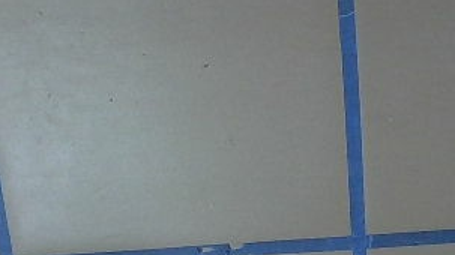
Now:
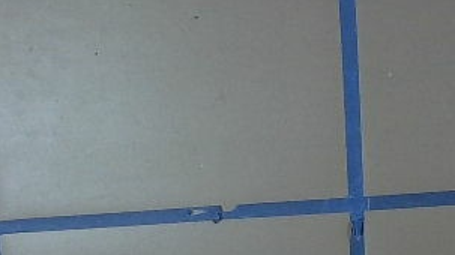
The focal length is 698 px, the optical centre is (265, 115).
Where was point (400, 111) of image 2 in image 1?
[400, 154]
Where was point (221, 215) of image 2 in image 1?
[229, 252]
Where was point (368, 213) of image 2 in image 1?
[370, 251]
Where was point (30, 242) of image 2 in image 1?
out of view
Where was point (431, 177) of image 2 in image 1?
[431, 217]
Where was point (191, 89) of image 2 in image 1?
[201, 133]
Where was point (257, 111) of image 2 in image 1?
[264, 154]
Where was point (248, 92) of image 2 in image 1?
[255, 135]
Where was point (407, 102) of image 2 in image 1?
[407, 145]
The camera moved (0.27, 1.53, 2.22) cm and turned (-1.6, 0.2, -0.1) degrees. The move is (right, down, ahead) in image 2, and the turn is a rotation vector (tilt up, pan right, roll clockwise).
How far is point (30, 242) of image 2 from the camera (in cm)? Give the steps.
Match in image 1: out of view, so can't triangulate
Depth ≈ 47.4 cm
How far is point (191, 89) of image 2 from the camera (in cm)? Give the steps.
Match in image 1: (201, 133)
Lens distortion: small
Corrected for the turn = (201, 133) rotated by (1.6, -0.2, 0.1) degrees = (199, 113)
Parallax in y = 113 - 89 = 24 px
Pixels from centre = 113 - 115 = -2 px
Depth = (focal length * move down - pixels from centre * move ahead) / parallax = (698 * 1.53 - (-2) * 2.22) / 24 = (1067.94 - (-4.44)) / 24 = 1072.38 / 24 = 44.7 cm
